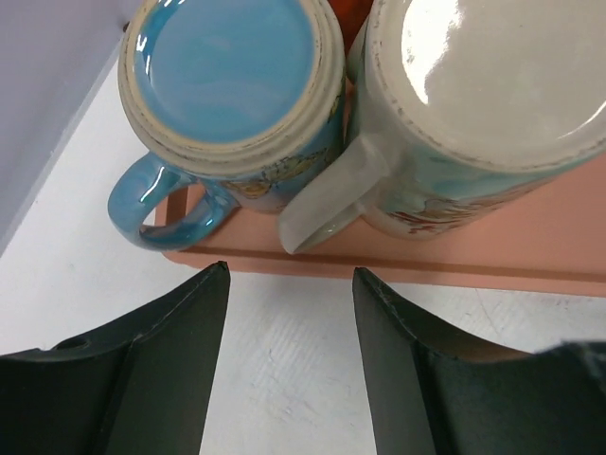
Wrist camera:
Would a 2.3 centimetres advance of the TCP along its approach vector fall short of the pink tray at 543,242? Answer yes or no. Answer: Yes
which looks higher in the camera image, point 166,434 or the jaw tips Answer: The jaw tips
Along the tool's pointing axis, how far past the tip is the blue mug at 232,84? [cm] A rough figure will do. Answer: 4 centimetres
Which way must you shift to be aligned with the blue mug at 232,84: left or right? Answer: Left
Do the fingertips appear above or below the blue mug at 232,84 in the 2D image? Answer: Below
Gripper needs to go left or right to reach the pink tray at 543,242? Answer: Right
